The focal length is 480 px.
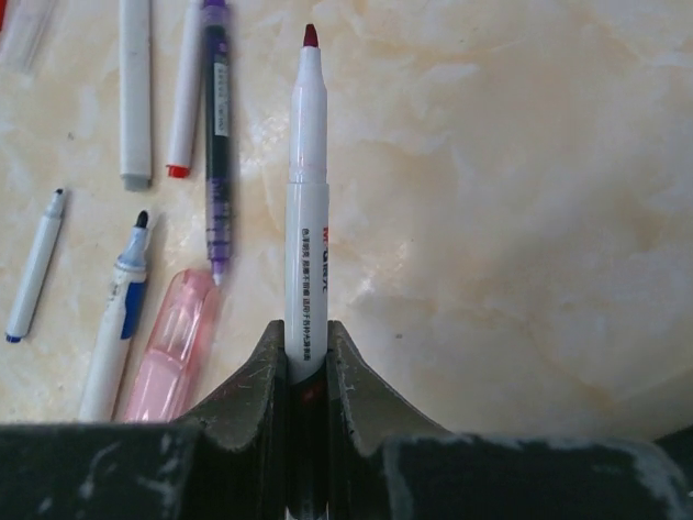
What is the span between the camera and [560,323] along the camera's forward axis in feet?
0.54

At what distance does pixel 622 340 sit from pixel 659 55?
91 millimetres

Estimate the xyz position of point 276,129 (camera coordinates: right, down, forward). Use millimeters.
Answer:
(-29, -54, 195)

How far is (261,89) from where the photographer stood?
0.643 feet

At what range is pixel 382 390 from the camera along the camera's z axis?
0.296 ft

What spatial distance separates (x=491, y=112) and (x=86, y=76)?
190 millimetres

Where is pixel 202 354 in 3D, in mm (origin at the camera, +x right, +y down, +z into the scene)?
(-64, 42, 207)

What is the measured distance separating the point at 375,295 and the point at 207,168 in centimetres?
8.8

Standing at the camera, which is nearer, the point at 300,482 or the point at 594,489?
the point at 594,489

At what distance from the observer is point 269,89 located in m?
0.20

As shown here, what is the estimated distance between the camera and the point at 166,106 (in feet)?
0.69

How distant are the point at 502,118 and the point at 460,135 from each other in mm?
15

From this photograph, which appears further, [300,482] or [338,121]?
[338,121]

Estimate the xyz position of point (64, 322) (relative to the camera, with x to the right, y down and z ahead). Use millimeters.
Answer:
(-144, 32, 234)

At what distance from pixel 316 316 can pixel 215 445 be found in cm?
6.8

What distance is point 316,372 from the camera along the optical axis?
0.11 meters

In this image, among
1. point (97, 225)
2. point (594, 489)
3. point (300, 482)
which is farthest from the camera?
point (97, 225)

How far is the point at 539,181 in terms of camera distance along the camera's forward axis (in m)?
0.17

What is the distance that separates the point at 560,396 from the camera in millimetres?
165

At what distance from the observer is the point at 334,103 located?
0.19m

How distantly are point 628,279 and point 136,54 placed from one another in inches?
8.47

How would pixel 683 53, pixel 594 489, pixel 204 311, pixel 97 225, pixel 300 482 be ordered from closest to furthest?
1. pixel 594 489
2. pixel 300 482
3. pixel 683 53
4. pixel 204 311
5. pixel 97 225
